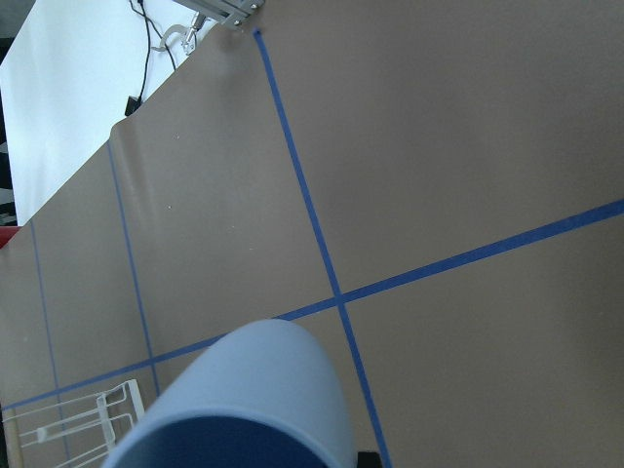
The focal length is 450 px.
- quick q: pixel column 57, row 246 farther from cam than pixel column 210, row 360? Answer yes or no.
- yes
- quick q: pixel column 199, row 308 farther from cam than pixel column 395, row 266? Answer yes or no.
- yes
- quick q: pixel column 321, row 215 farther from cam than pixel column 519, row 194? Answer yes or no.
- yes
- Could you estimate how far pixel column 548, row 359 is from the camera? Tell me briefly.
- 35.8 cm, roughly.
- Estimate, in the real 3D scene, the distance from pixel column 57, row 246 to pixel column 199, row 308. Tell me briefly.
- roughly 50.2 cm
